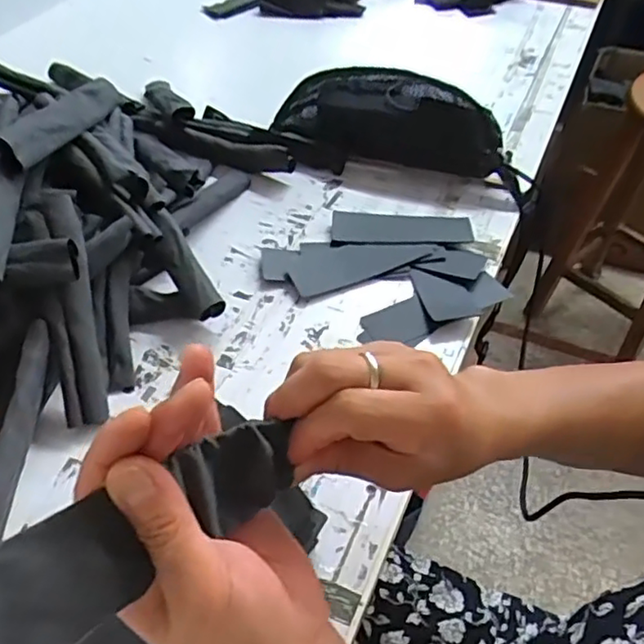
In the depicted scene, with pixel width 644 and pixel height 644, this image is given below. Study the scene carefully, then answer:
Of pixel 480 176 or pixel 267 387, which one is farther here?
pixel 480 176

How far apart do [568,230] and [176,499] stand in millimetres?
1453

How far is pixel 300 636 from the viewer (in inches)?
10.27

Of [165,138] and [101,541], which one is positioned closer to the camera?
[101,541]

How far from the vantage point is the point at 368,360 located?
281 mm

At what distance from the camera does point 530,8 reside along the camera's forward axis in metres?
1.068

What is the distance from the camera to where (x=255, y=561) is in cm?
25.6

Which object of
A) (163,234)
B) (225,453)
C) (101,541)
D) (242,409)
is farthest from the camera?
(163,234)

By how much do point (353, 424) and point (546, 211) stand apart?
128.5 cm

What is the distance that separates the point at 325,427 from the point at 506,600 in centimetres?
43.6

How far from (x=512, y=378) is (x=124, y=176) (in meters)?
0.395

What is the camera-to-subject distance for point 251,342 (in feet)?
1.932

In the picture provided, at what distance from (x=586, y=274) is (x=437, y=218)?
3.632 feet

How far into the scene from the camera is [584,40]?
100.1 centimetres

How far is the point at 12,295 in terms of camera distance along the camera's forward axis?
0.492 metres

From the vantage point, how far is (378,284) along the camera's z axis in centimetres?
63.4

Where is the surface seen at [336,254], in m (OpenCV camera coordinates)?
(0.015, -0.071, 0.666)

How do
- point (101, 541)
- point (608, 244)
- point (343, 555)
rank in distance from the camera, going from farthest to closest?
point (608, 244) → point (343, 555) → point (101, 541)

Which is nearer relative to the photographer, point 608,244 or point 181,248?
point 181,248

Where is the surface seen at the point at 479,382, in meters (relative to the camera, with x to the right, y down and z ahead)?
(0.088, 0.034, 0.354)

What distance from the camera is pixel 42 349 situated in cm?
49.1

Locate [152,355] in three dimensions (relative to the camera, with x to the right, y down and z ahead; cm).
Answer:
(-15.5, 3.1, 58.0)

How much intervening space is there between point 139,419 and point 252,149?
1.854ft
